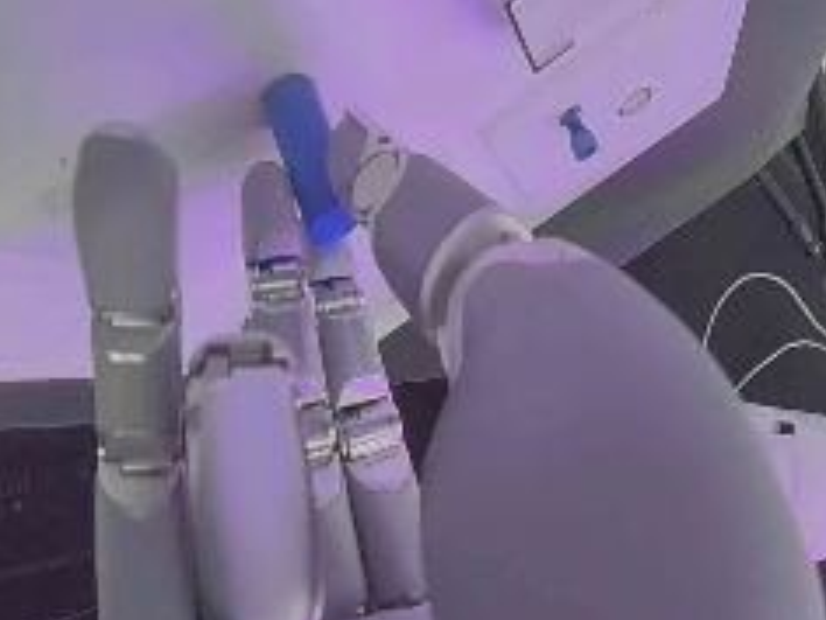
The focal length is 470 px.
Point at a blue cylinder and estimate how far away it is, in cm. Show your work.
Location: (295, 117)
Edges: (283, 77), (337, 239)
Span in pixels = √((337 − 283)² + (239 − 77)²) = 171 px
Physical span ≈ 4.6 cm
Depth = focal length × physical span / span in pixels = 470 × 4.6 / 171 = 12.6 cm
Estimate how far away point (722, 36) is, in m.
0.233
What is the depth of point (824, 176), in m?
0.599
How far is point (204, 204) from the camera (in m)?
0.168
